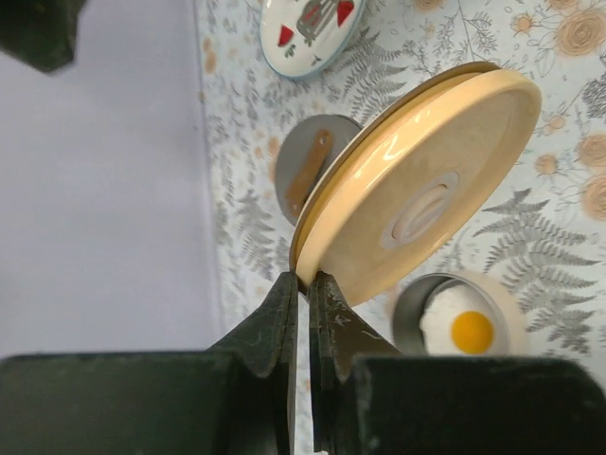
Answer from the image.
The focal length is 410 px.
Along the camera's viewing axis, pixel <561, 248> is 35.7 cm out.
Pixel <203, 87> and pixel <27, 64> are 67.6 cm apart.
Along the camera's viewing axis, pixel <487, 411> is 3.0 cm out.
The z-distance from the camera to pixel <203, 87> is 78.8 cm.
The distance between the lens and pixel <353, 243> is 14.9 cm.
For pixel <16, 275> versus pixel <27, 64>, closer to the camera is pixel <27, 64>.
The picture puts pixel <329, 183> at a depth of 11.7 cm.
